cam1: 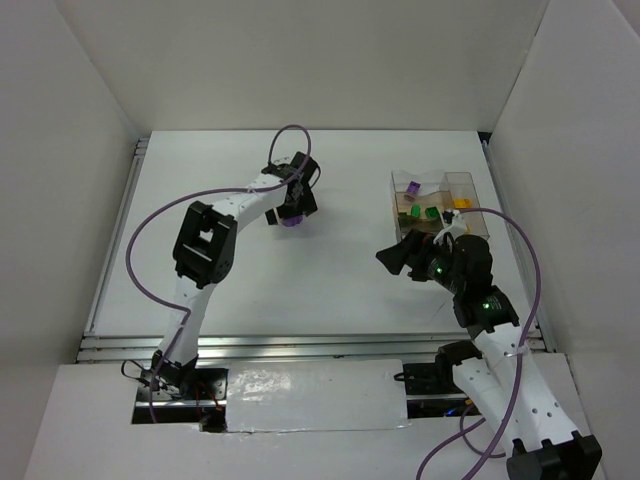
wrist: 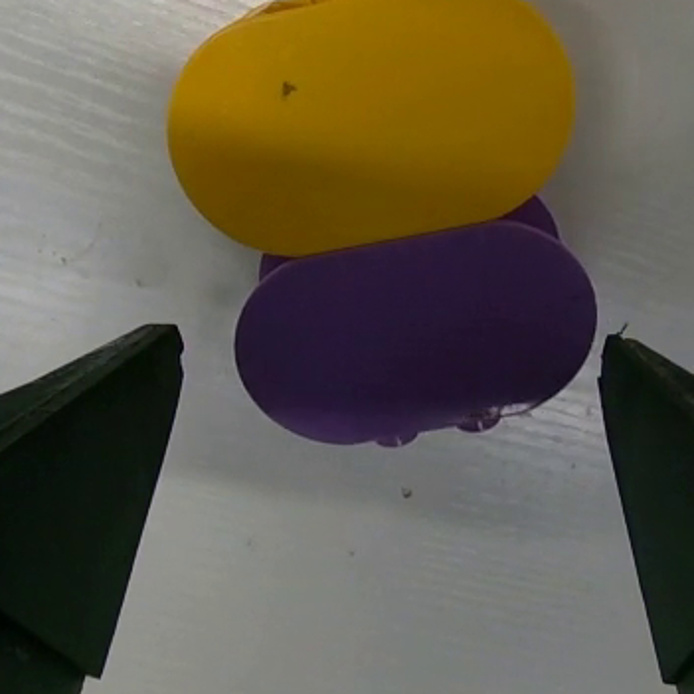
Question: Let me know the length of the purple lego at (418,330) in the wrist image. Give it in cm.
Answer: Around 6.4 cm.

